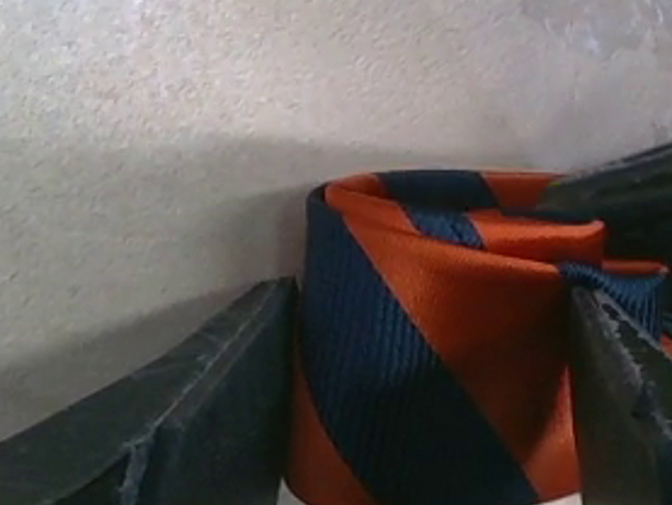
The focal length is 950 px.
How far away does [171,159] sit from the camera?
146 millimetres

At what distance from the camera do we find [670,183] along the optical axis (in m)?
0.144

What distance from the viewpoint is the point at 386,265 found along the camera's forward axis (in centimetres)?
13.3

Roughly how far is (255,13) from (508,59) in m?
0.053

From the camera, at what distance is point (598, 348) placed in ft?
0.385

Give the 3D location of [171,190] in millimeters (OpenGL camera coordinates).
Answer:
(-24, 10, -147)

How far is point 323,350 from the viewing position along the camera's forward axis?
139 millimetres

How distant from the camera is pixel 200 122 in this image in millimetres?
148

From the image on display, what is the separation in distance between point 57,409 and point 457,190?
0.069m

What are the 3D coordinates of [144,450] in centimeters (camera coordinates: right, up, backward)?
(-1.7, -1.7, -9.0)

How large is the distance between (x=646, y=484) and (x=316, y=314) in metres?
0.066

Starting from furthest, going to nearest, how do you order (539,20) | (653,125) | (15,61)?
(653,125) → (539,20) → (15,61)

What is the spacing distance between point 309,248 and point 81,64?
4.2 centimetres

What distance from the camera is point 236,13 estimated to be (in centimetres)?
14.8

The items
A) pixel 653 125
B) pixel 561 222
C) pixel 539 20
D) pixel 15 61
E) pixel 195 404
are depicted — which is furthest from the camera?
pixel 653 125

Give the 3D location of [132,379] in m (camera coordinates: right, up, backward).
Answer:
(-0.022, -0.014, -0.109)

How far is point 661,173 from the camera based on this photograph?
0.147m

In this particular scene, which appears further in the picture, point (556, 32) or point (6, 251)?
point (556, 32)

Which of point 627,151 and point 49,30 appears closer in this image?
point 49,30

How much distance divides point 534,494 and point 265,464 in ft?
0.139

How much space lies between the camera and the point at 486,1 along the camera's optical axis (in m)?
0.173

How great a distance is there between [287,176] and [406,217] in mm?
29

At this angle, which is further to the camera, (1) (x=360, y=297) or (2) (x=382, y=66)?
(2) (x=382, y=66)
